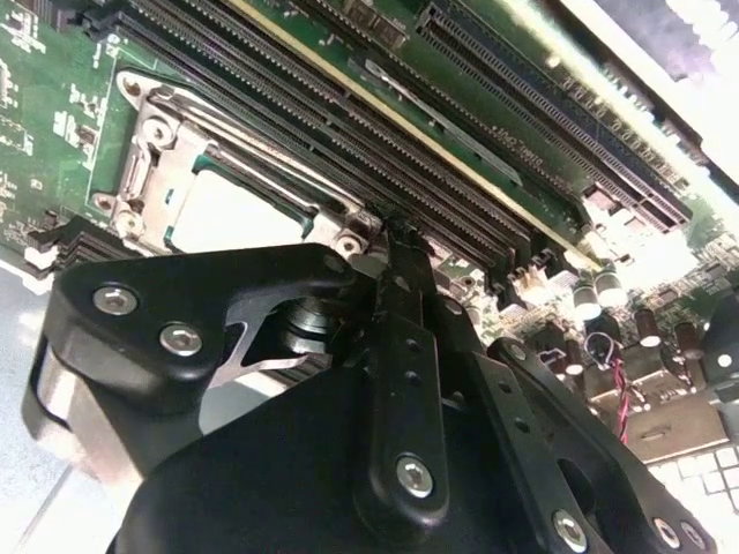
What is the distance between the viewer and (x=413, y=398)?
7.6 cm

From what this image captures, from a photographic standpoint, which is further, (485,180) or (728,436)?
(728,436)

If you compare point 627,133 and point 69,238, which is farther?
point 69,238

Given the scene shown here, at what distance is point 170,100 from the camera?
0.134 metres

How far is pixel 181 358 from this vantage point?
0.068m

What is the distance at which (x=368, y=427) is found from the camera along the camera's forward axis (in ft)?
0.227

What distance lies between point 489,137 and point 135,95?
0.105 metres

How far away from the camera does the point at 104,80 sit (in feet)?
0.449

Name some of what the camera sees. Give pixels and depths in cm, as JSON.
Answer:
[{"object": "silvery cpu cover", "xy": [156, 156], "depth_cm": 14.8}]

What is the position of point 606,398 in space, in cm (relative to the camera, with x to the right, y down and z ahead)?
(9.2, 4.8, 17.5)

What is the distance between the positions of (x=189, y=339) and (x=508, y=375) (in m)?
0.062

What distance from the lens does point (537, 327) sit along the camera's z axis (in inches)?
6.94

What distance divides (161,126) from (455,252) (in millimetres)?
100

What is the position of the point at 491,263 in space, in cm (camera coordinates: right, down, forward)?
(4.1, -0.4, 15.3)

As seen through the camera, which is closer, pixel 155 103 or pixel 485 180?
pixel 485 180

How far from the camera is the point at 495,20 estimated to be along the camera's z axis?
10.7 cm

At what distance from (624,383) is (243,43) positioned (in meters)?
0.157

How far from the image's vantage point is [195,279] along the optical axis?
83 mm
